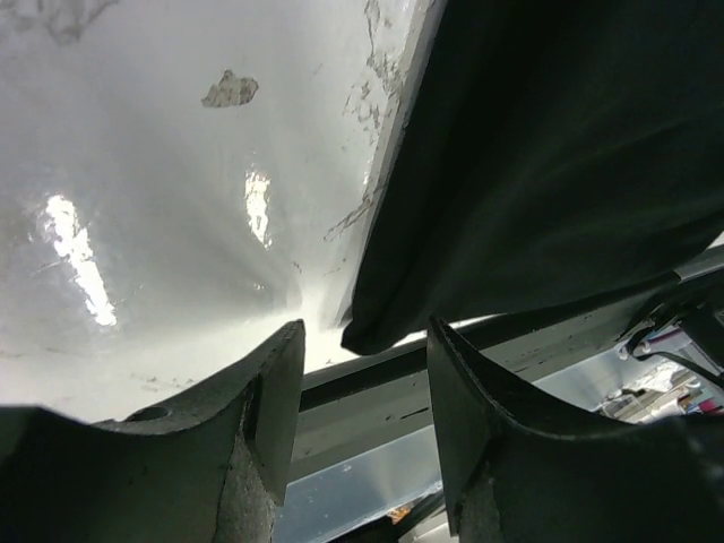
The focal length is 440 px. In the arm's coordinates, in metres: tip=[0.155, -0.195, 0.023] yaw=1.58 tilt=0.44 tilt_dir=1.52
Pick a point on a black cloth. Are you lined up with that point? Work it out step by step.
Black cloth: pixel (557, 180)
Going straight down, the gripper lands at: (340, 286)
Error right in the image ≈ 0.071 m
Error up in the image ≈ 0.035 m
Image right, in the arm's axes = (cos(yaw), sin(yaw)) = (cos(1.58), sin(1.58)) = (-0.009, 1.000)
Image up, in the arm's axes = (-sin(yaw), cos(yaw)) = (-1.000, -0.009)
Move = error right × image right + error up × image up = 0.071 × (-0.009, 1.000) + 0.035 × (-1.000, -0.009) = (-0.036, 0.071) m
New position = tip + move = (0.155, -0.195) + (-0.036, 0.071) = (0.119, -0.124) m
Distance to move = √((-0.036)² + 0.071²) = 0.080 m
Lined up (within 0.02 m)? 0.080 ≥ 0.02, so no
